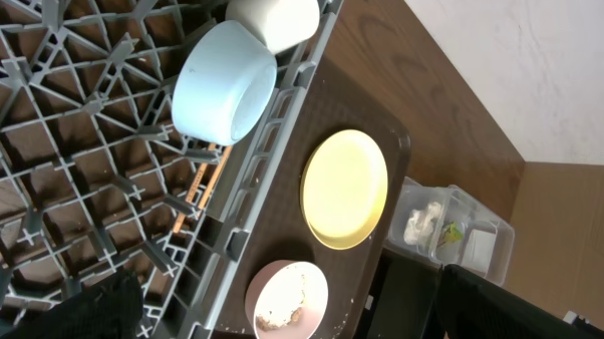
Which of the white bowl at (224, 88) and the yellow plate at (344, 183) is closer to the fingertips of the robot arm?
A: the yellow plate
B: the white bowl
B

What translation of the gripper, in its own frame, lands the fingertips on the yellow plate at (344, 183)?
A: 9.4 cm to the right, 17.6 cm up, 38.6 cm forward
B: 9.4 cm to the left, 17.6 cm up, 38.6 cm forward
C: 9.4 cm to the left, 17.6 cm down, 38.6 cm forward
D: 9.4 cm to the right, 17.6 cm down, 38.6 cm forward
D

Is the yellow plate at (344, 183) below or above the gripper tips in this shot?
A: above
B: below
A

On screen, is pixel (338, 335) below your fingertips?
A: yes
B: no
A

